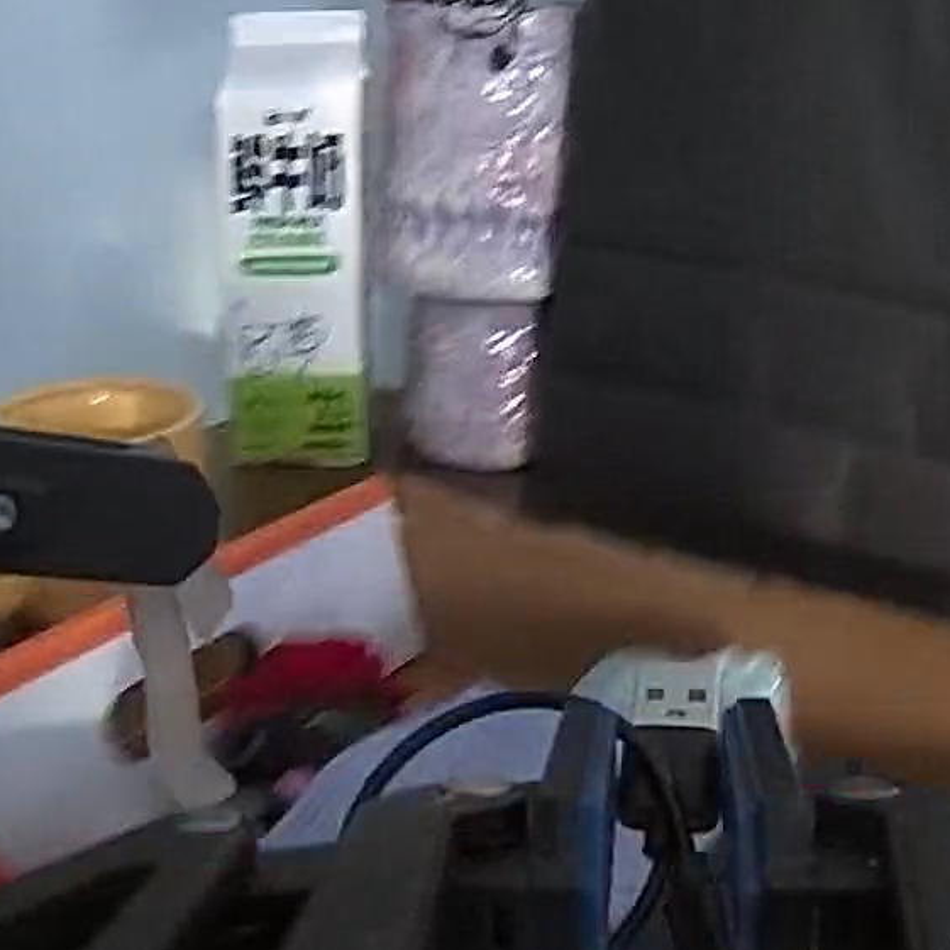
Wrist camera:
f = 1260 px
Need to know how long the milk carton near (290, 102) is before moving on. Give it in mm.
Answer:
around 236 millimetres
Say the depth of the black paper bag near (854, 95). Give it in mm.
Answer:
around 523 millimetres
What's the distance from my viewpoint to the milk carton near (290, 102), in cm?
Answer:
around 60 centimetres
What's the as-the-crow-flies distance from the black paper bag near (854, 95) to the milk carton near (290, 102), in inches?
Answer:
around 11 inches
